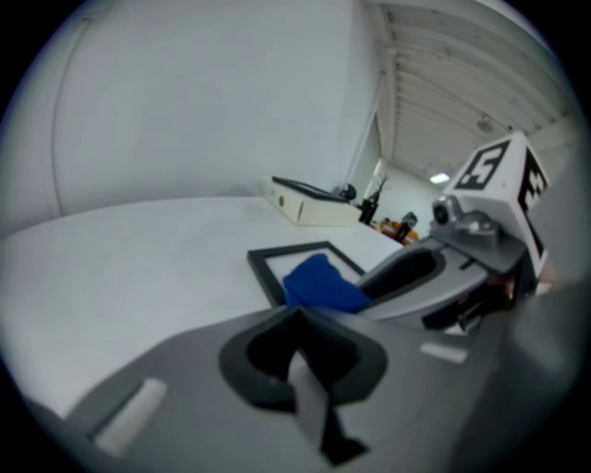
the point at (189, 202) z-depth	0.272 m
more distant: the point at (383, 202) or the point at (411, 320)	the point at (383, 202)
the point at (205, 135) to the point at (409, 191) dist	5.176 m
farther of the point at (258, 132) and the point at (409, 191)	the point at (409, 191)
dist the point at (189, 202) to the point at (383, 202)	4.919 m
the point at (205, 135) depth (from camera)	0.305 m
